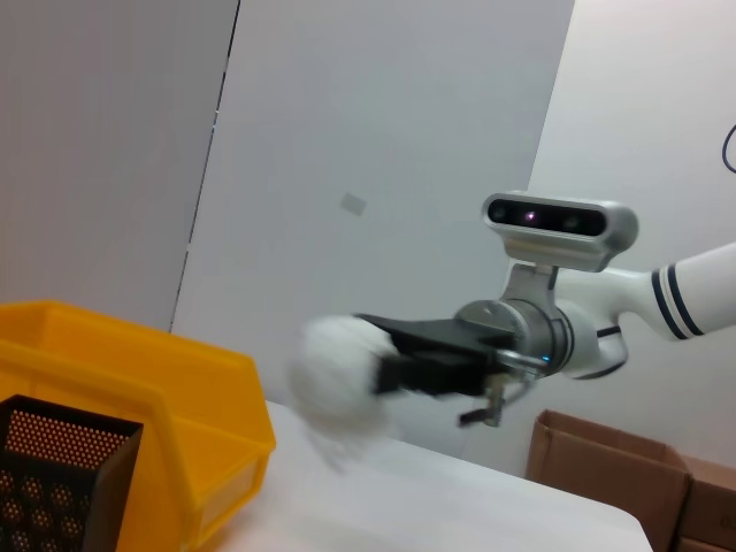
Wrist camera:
Depth of the point at 598,113 from the viewer (feet)?
Answer: 8.9
How far does the point at 559,403 sit from the yellow trash can at 137,392 (feet)?
Answer: 9.4
Tell me the distance from the viewpoint to the yellow trash can at 137,392. (Unit: feet)
Answer: 1.4
Out of the point at 584,36 and the point at 112,326, which one is the farther away?
Answer: point at 584,36
Give me the depth of the point at 48,190. (Unit: feet)
Answer: 2.1
